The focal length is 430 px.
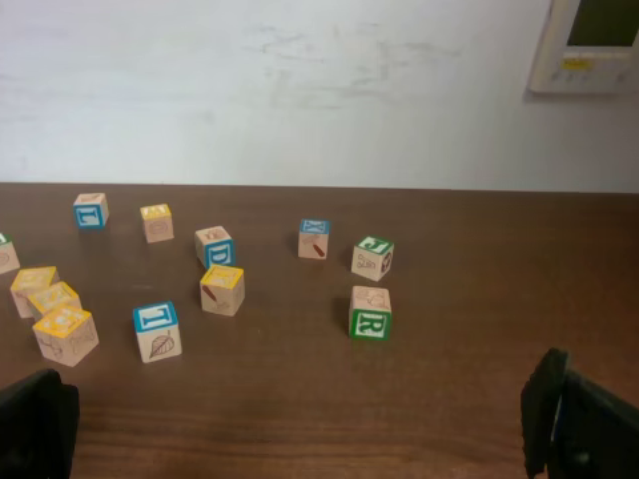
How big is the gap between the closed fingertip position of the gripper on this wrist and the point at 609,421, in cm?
6.0

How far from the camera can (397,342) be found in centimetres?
36.0

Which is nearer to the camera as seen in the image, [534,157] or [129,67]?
[129,67]

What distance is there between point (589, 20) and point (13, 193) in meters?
0.770

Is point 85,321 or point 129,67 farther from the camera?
point 129,67

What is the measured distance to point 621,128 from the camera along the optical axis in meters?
0.635

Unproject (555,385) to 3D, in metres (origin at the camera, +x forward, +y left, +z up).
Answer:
(0.088, -0.045, -0.028)

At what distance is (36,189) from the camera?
56.8 cm

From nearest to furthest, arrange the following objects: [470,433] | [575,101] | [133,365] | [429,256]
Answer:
[470,433] → [133,365] → [429,256] → [575,101]

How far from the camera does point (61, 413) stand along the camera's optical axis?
0.272ft

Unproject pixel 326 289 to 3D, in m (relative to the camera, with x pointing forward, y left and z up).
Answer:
(0.415, -0.006, -0.047)

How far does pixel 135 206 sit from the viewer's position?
0.543 meters

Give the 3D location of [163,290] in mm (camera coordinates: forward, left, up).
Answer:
(395, 148, -48)

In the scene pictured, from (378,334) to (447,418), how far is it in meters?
0.082

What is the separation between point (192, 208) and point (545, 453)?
0.512 meters

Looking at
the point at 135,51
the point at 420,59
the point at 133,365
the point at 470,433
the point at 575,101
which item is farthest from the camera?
the point at 575,101

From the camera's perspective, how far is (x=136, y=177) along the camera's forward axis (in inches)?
23.67

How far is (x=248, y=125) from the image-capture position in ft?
1.904

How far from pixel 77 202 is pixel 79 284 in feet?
0.410

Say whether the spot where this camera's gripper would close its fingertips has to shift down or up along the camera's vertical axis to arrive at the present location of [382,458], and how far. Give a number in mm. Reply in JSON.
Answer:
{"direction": "down", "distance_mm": 99}

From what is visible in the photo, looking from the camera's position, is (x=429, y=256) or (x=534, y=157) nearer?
(x=429, y=256)

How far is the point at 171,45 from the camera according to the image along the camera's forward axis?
0.519m

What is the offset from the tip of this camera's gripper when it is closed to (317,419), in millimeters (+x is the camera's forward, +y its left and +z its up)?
(194, -8, -85)

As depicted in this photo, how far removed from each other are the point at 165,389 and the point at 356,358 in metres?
0.144

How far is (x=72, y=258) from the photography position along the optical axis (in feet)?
1.405

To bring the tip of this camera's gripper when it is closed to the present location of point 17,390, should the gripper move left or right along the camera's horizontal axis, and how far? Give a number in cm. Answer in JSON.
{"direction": "left", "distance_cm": 4.4}

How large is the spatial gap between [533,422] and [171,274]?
0.376 metres
